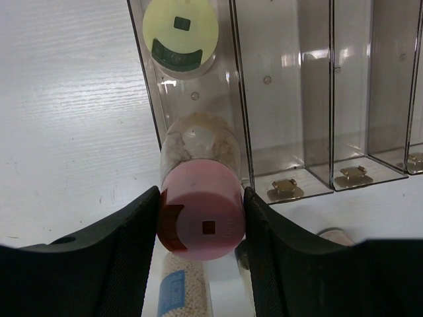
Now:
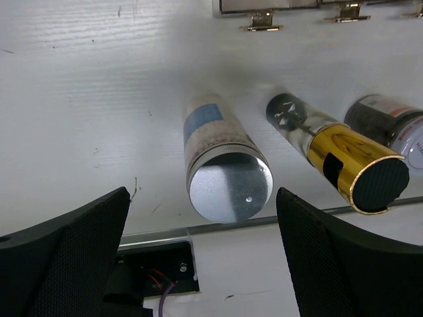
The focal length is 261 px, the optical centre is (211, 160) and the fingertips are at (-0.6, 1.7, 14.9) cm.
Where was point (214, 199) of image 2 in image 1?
out of view
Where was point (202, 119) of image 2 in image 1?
[169, 301]
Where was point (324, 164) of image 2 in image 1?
out of view
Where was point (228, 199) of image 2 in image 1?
out of view
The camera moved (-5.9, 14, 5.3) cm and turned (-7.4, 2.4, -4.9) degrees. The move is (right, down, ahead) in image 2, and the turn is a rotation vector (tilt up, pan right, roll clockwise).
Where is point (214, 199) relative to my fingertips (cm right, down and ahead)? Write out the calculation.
Same point in image 1: out of view, so can't triangulate
Estimated depth ≈ 17.4 cm
Right of the camera = (x - centre x) * depth / focal length = (214 - 211) * 17.4 / 261 = 0.2 cm
Down from the camera = (y - centre y) * depth / focal length = (199 - 160) * 17.4 / 261 = 2.6 cm
Offset = (right, down, depth) - fingertips = (0.2, 2.6, 17.4) - (-0.6, 1.7, 14.9) = (0.8, 0.9, 2.5) cm
Between the fingers? no
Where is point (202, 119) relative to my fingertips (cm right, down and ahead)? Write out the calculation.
Same point in image 1: (169, 301)
Lens distortion: small
With the camera's turn undone = (169, 301) rotated by (7.4, -2.4, 4.9) degrees = (150, 257)
Parallax in y = 257 - 119 = 138 px
Pixels from centre = 257 - 160 = 97 px
Depth = (focal length * move down - pixels from centre * move ahead) / parallax = (261 * 14 - 97 * 5.3) / 138 = (3654 - 514.1) / 138 = 3139.9 / 138 = 22.8 cm
Right of the camera = (x - centre x) * depth / focal length = (202 - 211) * 22.8 / 261 = -0.8 cm
Down from the camera = (y - centre y) * depth / focal length = (119 - 160) * 22.8 / 261 = -3.6 cm
Offset = (right, down, depth) - fingertips = (-0.8, -3.6, 22.8) - (-0.6, 1.7, 14.9) = (-0.2, -5.3, 7.9) cm
Between the fingers? no
